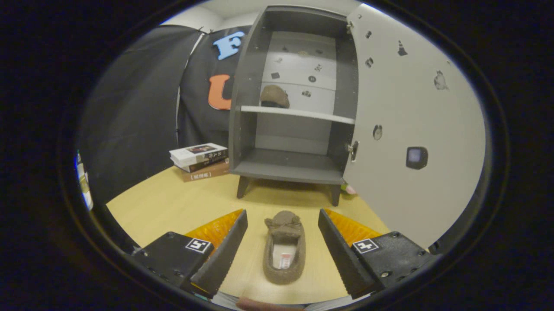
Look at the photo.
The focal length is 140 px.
Question: Using depth, how far is the wooden table at 173,207 from the grey shoe cabinet at 292,168?
Answer: ~44.5 centimeters

Question: From this vantage point, how far off is the grey shoe cabinet at 292,168?
Answer: ~46.5 centimeters

Question: How far back from the lens is pixel 175,99?
Answer: ~71.3 centimeters

